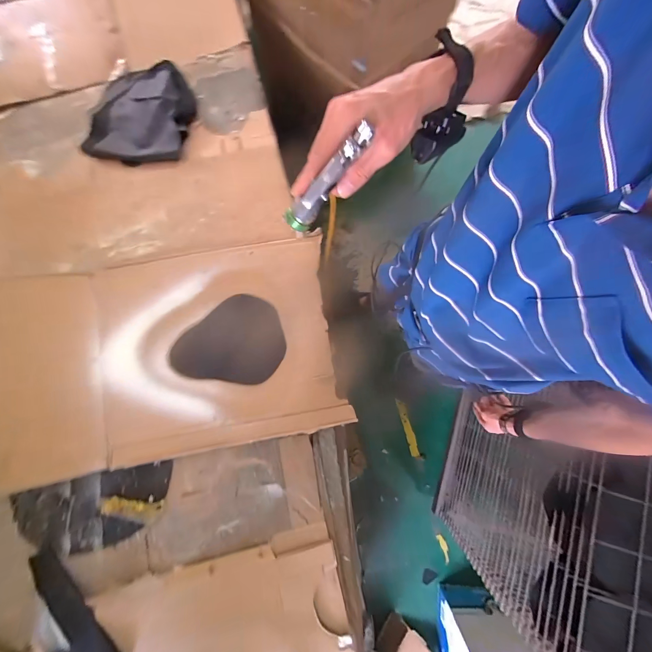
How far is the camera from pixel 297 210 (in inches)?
13.13

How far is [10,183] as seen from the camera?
0.732 meters

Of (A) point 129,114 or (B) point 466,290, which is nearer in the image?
(B) point 466,290

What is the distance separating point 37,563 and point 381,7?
64.76 inches

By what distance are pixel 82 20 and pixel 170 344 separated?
114.2cm

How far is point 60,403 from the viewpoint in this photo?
0.649 m

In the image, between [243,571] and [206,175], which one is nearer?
[243,571]

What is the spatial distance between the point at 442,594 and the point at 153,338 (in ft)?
5.385

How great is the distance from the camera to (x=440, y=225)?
0.403 m

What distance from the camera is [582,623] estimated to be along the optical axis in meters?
0.584

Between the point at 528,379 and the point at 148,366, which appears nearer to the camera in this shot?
the point at 528,379

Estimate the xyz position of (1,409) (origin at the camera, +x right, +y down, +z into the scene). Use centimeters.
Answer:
(-66.9, 17.3, 60.3)

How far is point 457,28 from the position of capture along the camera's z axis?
1826mm

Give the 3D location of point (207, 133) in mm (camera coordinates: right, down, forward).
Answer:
(-320, -519, 789)

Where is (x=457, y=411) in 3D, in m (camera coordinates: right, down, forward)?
(0.603, 0.391, 1.348)

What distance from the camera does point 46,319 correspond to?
2.229 feet

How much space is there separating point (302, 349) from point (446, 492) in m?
1.055

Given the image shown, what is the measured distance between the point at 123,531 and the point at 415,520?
128.2 cm

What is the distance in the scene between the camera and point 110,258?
746 mm

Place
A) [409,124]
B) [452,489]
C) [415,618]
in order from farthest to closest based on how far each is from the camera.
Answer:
[415,618], [452,489], [409,124]

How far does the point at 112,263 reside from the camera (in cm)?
74.2

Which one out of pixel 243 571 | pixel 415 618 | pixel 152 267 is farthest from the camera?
pixel 415 618

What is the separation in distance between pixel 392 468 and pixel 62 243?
1482mm
